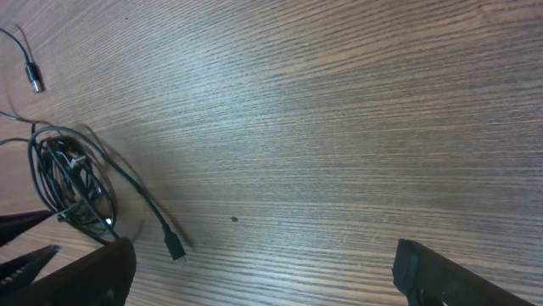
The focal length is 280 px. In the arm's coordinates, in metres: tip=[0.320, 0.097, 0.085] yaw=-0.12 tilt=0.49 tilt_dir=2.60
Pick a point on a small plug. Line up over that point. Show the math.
Small plug: pixel (32, 75)
Where the gripper would land: (334, 175)
Error right in the image ~ -0.350 m
Error up in the image ~ 0.068 m
Image right, in the arm's axes = (cos(yaw), sin(yaw)) = (cos(-0.12), sin(-0.12)) = (0.993, -0.120)
Image up, in the arm's axes = (-sin(yaw), cos(yaw)) = (0.120, 0.993)
Move = error right * image right + error up * image up = -0.350 * (0.993, -0.120) + 0.068 * (0.120, 0.993) = (-0.339, 0.110) m
Goal = tip + move = (0.320, 0.097) + (-0.339, 0.110) = (-0.019, 0.207) m
Length of the move = sqrt((-0.339)**2 + 0.110**2) = 0.356 m
Lined up before the move (within 0.02 m)? 0.356 >= 0.02, so no
